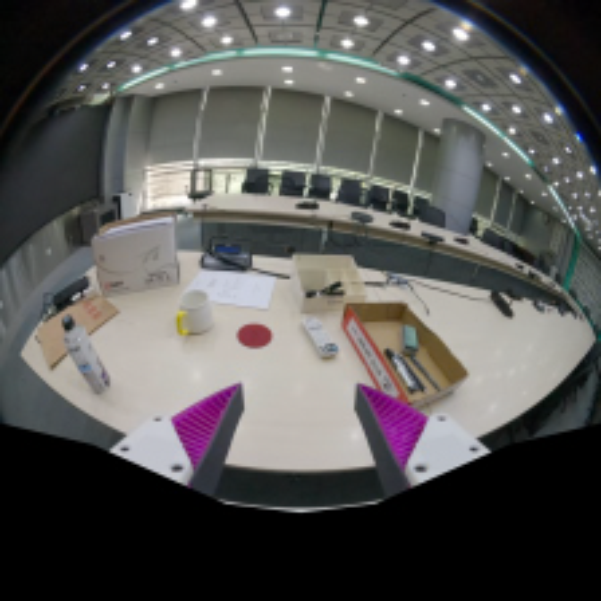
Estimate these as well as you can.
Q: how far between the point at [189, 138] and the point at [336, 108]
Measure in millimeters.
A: 3453 millimeters
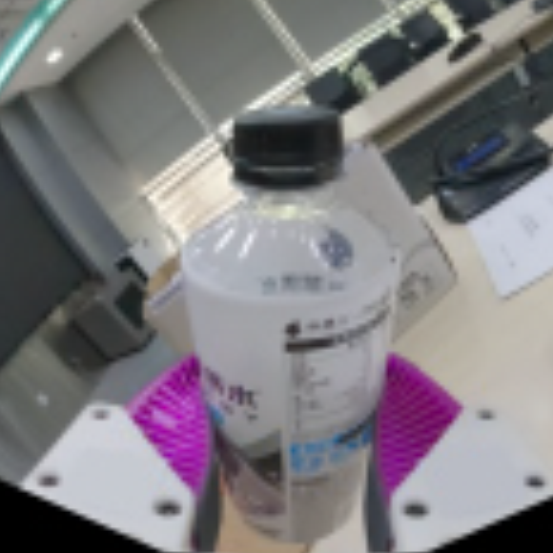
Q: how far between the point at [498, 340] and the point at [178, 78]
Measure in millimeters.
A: 5271 millimeters
